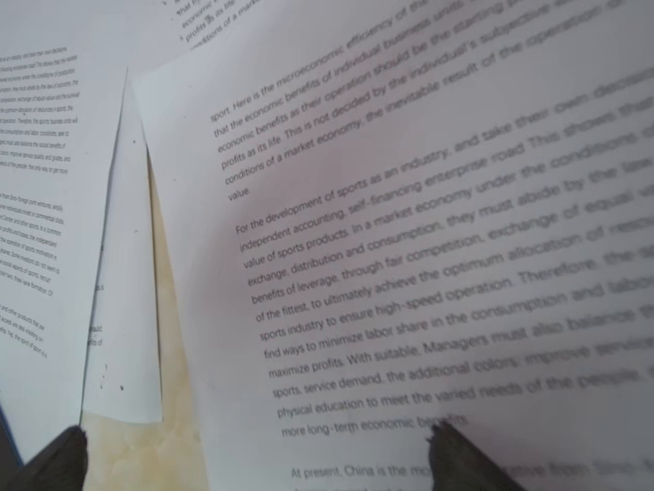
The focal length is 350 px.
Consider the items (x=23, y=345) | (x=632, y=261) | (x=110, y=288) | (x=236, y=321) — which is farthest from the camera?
(x=23, y=345)

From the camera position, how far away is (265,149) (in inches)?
5.12

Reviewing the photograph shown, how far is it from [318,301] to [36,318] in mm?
168

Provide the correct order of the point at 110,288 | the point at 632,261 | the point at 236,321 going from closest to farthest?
the point at 632,261 < the point at 236,321 < the point at 110,288

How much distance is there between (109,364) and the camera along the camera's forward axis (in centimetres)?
15.0

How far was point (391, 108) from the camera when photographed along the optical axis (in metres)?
0.117

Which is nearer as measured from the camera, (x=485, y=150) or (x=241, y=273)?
(x=485, y=150)

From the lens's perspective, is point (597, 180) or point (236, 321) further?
point (236, 321)

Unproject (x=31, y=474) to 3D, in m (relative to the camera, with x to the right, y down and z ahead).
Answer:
(-0.062, 0.045, 0.063)

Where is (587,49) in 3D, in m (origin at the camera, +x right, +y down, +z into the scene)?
(0.064, -0.046, 0.104)

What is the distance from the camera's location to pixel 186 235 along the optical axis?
0.140 metres

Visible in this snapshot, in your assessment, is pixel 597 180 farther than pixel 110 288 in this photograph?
No

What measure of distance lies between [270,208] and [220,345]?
5.4 cm

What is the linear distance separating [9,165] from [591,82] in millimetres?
276

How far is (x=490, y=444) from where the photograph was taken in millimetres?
106

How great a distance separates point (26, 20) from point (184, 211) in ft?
0.588

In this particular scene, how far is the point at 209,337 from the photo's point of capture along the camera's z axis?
13.4 centimetres

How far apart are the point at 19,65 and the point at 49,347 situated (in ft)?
0.546

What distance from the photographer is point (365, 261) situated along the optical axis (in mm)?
118

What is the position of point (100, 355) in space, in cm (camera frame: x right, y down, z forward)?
(-11.0, 5.1, 15.2)

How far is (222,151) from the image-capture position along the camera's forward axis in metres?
0.136

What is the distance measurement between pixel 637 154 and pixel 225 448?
0.486ft

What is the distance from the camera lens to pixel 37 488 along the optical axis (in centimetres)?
6.2
